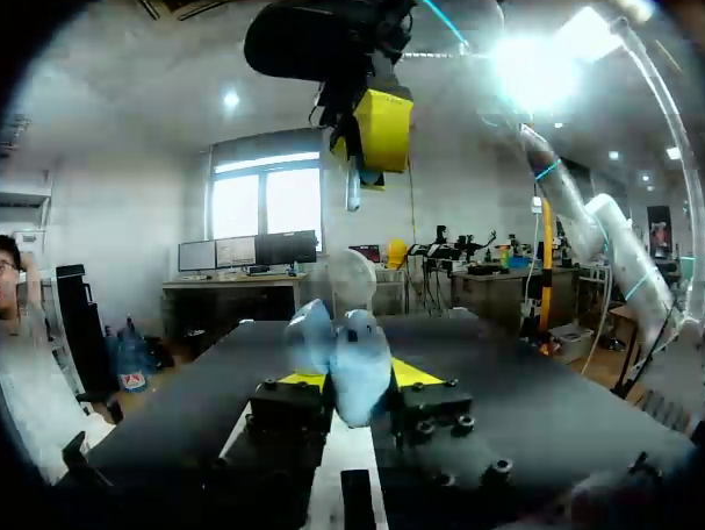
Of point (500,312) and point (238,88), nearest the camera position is point (500,312).
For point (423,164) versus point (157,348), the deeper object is point (423,164).
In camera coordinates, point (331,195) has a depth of 280 cm.
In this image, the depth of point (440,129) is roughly 265 cm.
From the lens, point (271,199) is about 286 cm away.
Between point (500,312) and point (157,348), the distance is 274 cm.
